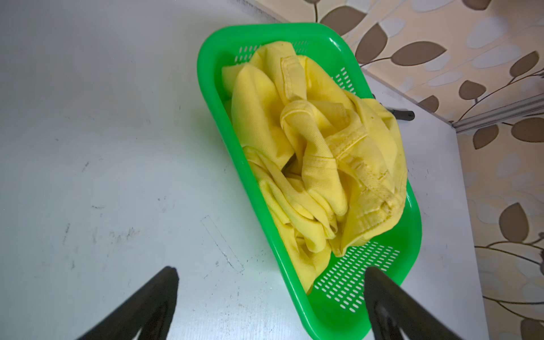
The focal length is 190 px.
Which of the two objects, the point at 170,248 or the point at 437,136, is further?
the point at 437,136

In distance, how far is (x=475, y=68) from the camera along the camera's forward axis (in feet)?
1.58

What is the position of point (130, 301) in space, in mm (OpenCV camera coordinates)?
(-52, 45, 69)

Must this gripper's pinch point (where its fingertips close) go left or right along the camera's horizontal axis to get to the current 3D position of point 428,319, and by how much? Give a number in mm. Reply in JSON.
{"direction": "right", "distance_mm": 52}

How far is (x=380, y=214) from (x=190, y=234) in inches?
9.20

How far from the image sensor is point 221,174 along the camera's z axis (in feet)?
0.92

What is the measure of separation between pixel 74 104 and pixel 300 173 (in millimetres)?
275

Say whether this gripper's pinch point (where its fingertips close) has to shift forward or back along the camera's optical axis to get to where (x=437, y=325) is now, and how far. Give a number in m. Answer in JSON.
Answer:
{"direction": "back", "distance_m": 0.034}

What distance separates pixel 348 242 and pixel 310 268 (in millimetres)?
60

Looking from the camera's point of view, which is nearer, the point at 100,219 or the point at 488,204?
the point at 100,219

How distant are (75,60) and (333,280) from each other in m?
0.44

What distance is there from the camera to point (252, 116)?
0.21 meters

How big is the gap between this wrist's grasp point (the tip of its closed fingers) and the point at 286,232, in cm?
14.2

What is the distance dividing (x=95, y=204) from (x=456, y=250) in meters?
0.80

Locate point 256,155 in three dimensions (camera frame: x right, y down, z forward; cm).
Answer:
(-1.8, -1.6, 21.8)

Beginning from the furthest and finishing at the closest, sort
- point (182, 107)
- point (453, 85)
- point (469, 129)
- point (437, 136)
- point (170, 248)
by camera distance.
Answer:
point (469, 129)
point (437, 136)
point (453, 85)
point (182, 107)
point (170, 248)

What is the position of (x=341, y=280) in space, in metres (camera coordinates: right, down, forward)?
(0.107, 0.159, 0.291)

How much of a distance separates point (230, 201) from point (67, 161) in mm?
187

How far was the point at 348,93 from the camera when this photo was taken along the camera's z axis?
286 mm

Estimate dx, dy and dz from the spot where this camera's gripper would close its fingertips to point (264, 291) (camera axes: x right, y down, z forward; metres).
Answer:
(-0.009, 0.115, 0.183)

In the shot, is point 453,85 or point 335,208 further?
point 453,85

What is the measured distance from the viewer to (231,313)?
0.829 feet

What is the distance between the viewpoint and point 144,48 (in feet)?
0.87

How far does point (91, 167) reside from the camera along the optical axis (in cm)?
21.7

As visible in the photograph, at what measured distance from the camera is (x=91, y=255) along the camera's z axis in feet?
0.67

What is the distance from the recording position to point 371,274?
88mm

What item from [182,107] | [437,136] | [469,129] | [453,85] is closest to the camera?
[182,107]
